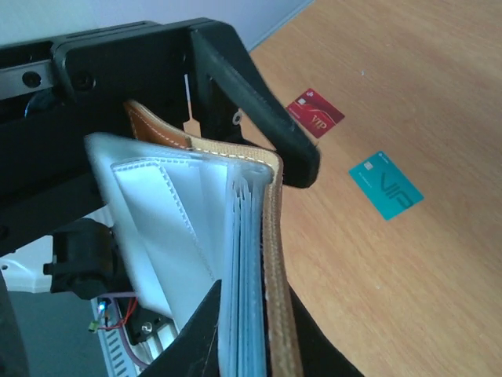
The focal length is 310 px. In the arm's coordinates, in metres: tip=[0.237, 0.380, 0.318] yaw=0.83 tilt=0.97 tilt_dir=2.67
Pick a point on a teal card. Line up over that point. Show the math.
Teal card: pixel (386, 186)
Where the gripper would land: (346, 328)
Offset right in the picture ≈ 0.071 m
Offset up in the picture ≈ 0.165 m
Picture right, in the arm's axes = (cos(yaw), sin(yaw)) = (cos(0.83), sin(0.83)) = (0.675, 0.738)
Picture up, in the arm's axes = (-sin(yaw), cos(yaw)) = (-0.738, 0.675)
Move = offset right · picture right + offset up · picture up = 0.071 · (0.675, 0.738) + 0.165 · (-0.738, 0.675) = (-0.074, 0.164) m
Goal = tip + move = (0.237, 0.380) + (-0.074, 0.164) = (0.163, 0.544) m
Length of the move = √((-0.074)² + 0.164²) = 0.180 m
Already lined up (within 0.02 m)? 0.180 ≥ 0.02, so no
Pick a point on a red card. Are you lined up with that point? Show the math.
Red card: pixel (314, 113)
Where the gripper would land: (346, 328)
Offset right in the picture ≈ -0.006 m
Offset up in the picture ≈ 0.303 m
Picture right, in the arm's axes = (cos(yaw), sin(yaw)) = (cos(0.83), sin(0.83)) = (0.675, 0.738)
Picture up, in the arm's axes = (-sin(yaw), cos(yaw)) = (-0.738, 0.675)
Move = offset right · picture right + offset up · picture up = -0.006 · (0.675, 0.738) + 0.303 · (-0.738, 0.675) = (-0.228, 0.200) m
Goal = tip + move = (0.237, 0.380) + (-0.228, 0.200) = (0.009, 0.580) m
Length of the move = √((-0.228)² + 0.200²) = 0.303 m
Lined up (within 0.02 m)? 0.303 ≥ 0.02, so no
